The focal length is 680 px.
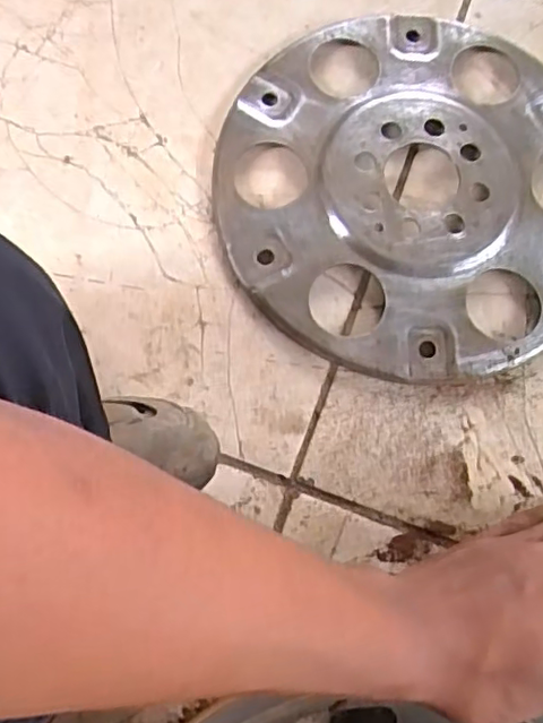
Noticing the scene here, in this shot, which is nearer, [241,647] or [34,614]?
[34,614]

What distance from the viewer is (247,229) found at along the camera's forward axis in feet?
1.41

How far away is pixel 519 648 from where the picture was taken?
11.53 inches

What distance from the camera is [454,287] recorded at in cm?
41.7

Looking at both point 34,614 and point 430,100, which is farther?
point 430,100

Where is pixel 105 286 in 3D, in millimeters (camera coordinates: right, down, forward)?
(-104, -47, 427)

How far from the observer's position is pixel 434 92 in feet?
1.48

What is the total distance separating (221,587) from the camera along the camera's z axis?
8.25 inches

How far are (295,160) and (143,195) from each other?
103 millimetres

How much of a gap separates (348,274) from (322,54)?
161 mm

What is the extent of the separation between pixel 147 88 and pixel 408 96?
0.18 metres

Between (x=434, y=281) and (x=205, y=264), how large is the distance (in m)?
0.14

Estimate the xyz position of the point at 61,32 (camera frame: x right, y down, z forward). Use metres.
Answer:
(-0.146, -0.230, 0.477)

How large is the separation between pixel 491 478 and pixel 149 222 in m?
0.27

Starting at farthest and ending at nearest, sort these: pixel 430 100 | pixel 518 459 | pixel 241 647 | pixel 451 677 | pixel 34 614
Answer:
1. pixel 430 100
2. pixel 518 459
3. pixel 451 677
4. pixel 241 647
5. pixel 34 614

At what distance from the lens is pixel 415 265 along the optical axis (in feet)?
1.37

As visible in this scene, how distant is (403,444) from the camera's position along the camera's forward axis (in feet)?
1.32

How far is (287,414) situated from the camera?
409 millimetres

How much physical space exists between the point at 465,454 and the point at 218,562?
231mm

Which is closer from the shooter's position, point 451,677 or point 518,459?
point 451,677

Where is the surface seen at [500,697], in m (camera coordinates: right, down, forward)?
(0.100, 0.146, 0.291)

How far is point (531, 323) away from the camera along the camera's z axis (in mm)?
423

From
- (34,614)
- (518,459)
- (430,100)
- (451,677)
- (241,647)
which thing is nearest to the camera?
(34,614)
